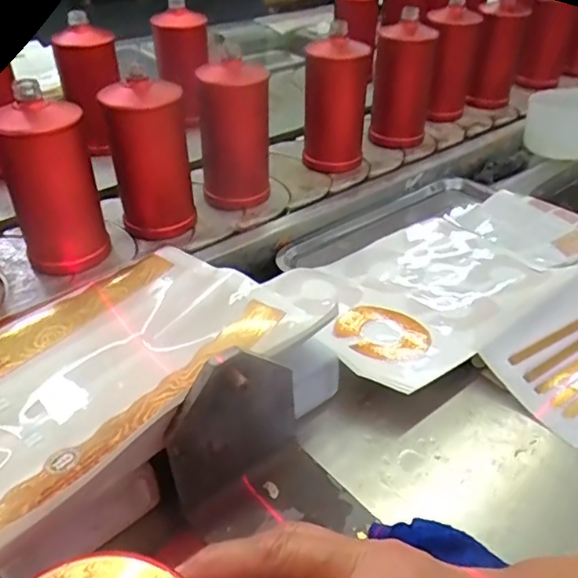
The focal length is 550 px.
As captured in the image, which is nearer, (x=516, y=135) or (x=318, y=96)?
(x=318, y=96)

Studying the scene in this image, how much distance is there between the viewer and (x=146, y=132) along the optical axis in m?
0.595

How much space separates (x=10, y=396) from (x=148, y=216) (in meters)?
0.278

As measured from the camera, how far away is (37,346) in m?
0.467

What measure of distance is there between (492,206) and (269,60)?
109.2 centimetres

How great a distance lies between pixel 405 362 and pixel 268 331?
12.4 cm

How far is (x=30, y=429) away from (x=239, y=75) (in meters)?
0.450

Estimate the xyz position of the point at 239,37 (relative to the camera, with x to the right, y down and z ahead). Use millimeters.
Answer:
(-148, -746, 1617)

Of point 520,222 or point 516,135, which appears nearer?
point 520,222

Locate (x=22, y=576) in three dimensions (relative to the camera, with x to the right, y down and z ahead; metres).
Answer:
(-0.164, 0.177, 0.336)

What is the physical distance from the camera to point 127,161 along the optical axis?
613 millimetres

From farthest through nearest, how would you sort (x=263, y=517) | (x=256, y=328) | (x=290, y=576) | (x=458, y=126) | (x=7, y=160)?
1. (x=458, y=126)
2. (x=7, y=160)
3. (x=256, y=328)
4. (x=263, y=517)
5. (x=290, y=576)

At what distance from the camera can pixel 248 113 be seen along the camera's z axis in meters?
0.647

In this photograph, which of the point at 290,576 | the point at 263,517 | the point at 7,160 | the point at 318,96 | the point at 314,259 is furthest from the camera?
the point at 318,96

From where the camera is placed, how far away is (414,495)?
0.403 meters

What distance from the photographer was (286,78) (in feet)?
3.543

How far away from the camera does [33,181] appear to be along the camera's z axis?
550mm

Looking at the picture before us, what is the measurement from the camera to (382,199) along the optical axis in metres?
0.730

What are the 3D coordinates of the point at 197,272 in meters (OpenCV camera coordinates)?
(-0.090, -0.016, 0.536)

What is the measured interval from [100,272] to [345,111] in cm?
40.2

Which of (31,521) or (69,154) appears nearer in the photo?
(31,521)

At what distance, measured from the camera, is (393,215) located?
0.740 m

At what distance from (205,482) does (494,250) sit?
0.447 metres
